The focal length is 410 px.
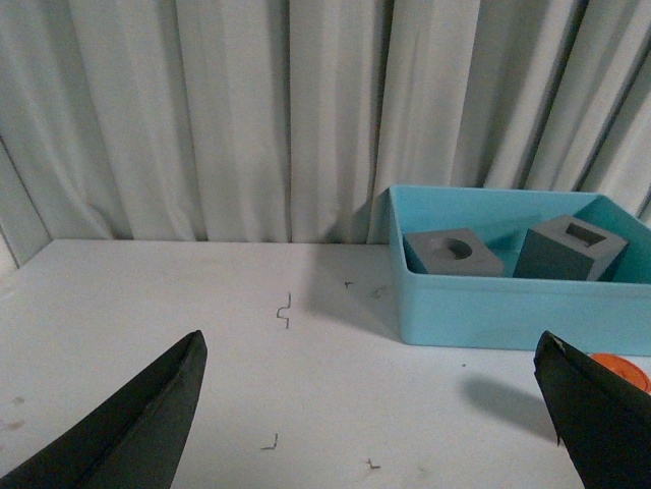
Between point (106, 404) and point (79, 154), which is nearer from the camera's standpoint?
point (106, 404)

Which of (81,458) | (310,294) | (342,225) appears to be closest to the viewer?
(81,458)

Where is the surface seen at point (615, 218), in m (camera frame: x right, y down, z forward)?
(0.395, -0.044, 0.547)

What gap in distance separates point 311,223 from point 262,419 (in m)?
0.324

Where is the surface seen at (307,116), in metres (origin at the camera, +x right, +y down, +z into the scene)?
(-0.023, -0.175, 0.531)

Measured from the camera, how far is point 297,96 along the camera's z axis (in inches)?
20.47

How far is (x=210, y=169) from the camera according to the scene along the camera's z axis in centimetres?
57.7

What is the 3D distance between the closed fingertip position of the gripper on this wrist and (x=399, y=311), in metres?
0.383

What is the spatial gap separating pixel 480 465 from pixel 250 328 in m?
0.280

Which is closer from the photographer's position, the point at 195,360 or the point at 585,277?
the point at 195,360

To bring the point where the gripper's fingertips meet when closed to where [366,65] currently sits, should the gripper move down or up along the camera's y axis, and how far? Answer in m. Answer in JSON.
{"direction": "up", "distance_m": 0.253}

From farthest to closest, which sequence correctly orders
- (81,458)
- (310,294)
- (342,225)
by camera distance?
(342,225) > (310,294) > (81,458)

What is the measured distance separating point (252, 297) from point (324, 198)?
0.183 meters

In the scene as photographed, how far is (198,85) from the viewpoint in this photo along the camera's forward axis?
0.512 metres

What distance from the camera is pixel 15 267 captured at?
1.908ft

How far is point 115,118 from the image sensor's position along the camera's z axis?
531mm

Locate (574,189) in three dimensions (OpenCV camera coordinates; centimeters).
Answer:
(37.7, -9.2, 60.9)

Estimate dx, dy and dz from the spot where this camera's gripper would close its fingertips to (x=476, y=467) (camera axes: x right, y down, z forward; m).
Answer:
(0.122, 0.165, 0.246)

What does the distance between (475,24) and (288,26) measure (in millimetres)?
226

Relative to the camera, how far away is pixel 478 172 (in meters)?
0.605

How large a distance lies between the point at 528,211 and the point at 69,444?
2.132 ft

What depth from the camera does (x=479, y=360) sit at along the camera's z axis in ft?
1.486

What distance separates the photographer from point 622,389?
0.254 feet

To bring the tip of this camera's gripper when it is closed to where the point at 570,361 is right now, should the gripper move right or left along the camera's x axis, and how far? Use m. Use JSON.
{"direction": "right", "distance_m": 0.044}

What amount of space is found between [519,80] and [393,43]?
17.8 centimetres

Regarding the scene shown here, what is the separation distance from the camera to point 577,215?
0.607m
